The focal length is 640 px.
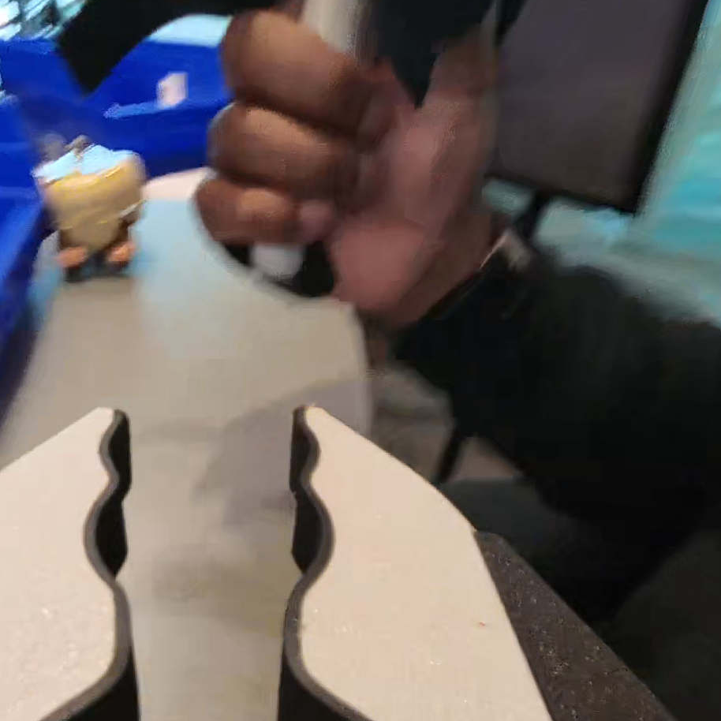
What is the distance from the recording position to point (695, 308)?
8.444 ft

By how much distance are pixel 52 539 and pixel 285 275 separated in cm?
17.3

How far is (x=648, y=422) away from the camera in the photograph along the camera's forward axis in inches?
12.50

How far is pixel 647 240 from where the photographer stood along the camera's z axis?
309.9cm

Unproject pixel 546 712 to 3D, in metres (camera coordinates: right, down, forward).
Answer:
(0.019, 0.038, 0.069)

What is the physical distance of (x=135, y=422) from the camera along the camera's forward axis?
0.30 meters

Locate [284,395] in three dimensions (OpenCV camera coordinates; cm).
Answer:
(-4.3, 2.1, 33.8)

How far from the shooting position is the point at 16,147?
383mm

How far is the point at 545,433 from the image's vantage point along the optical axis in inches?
12.29

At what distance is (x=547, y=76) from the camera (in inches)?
32.33

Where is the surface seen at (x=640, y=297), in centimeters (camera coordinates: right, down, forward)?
(11.9, -2.2, 33.2)

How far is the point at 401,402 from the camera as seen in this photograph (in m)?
1.73

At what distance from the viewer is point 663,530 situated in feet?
1.13
